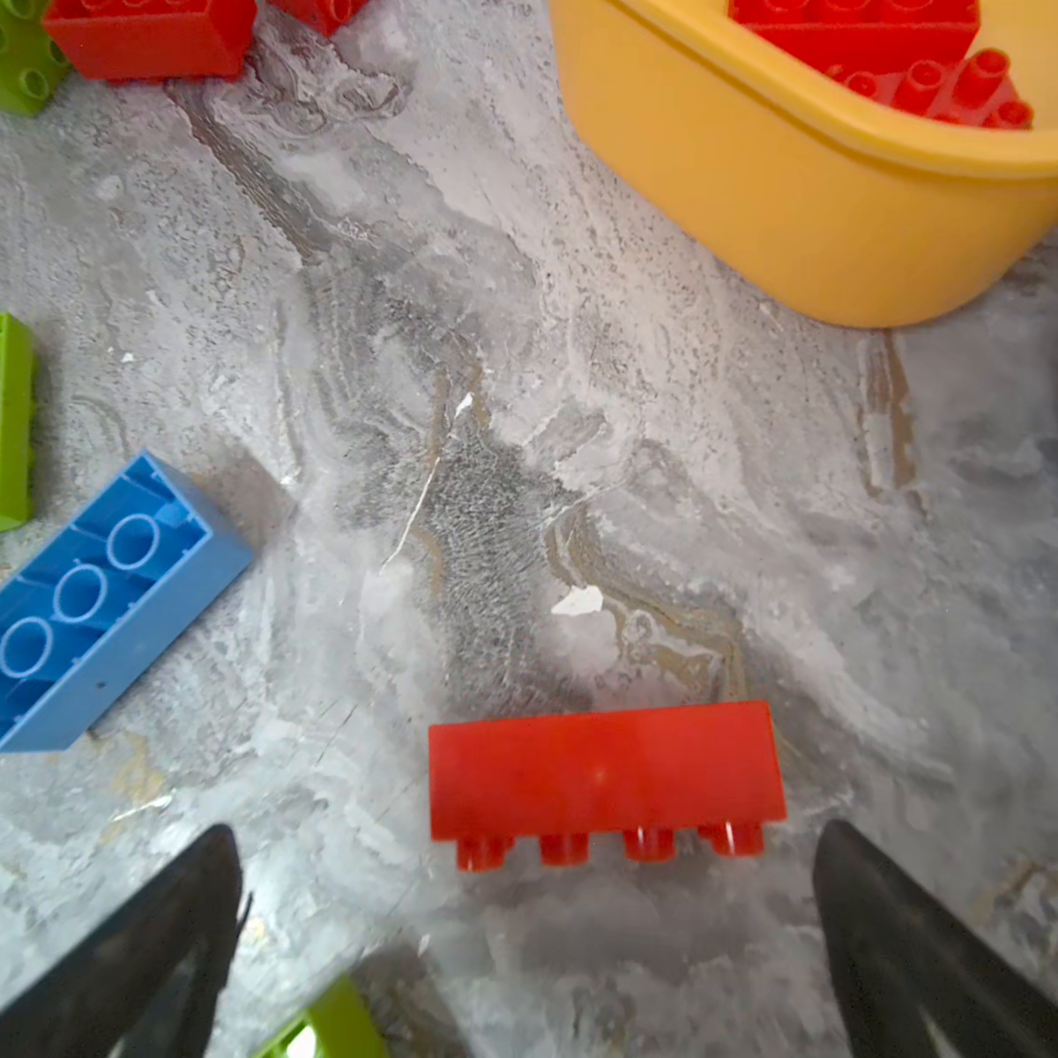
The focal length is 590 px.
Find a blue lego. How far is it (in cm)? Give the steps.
Position in the image: (99, 604)
Edge pixels: (35, 556), (144, 670)
Size in the image = √((144 − 35)² + (670 − 556)²) = 158 px
Real size ≈ 3.8 cm
Distance from the camera = focal length × real size ÷ size in the image = 590 × 3.8 ÷ 158 = 14.2 cm
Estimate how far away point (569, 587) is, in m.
0.153
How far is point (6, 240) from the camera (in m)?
0.218
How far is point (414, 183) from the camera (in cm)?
20.2
